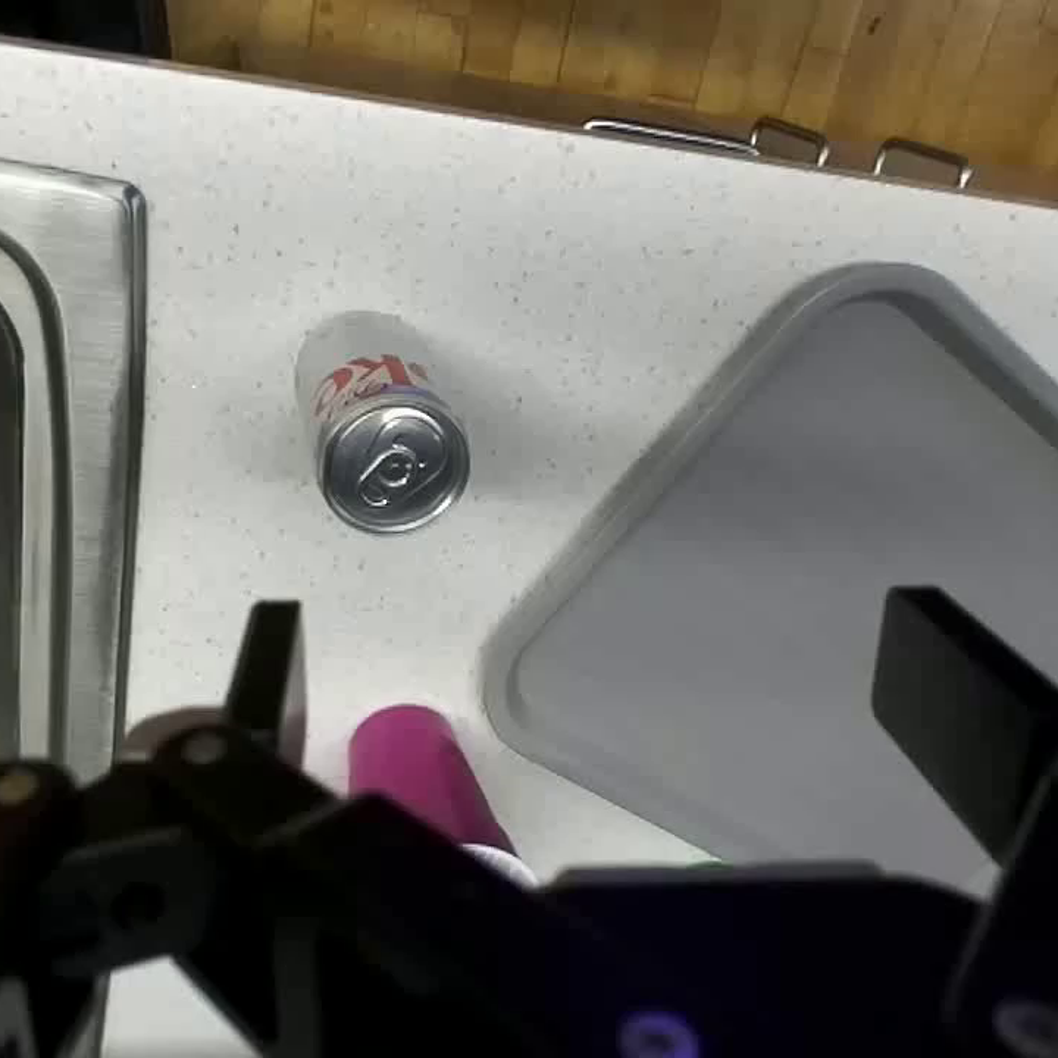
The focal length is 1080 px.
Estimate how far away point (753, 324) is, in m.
0.49
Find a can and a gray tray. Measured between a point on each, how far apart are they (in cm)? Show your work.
Can: at (390, 450), depth: about 37.0 cm
Gray tray: at (880, 460), depth: about 53.5 cm
Gap in the image plane: about 24.4 cm
Depth gap = 53.5 - 37.0 = 16.5 cm
Distance = sqrt(gap in the image plane^2 + depth gap^2) = sqrt(24.4^2 + 16.5^2) = 29.5 cm
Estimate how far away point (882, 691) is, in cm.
16.2
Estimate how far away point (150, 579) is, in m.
0.51
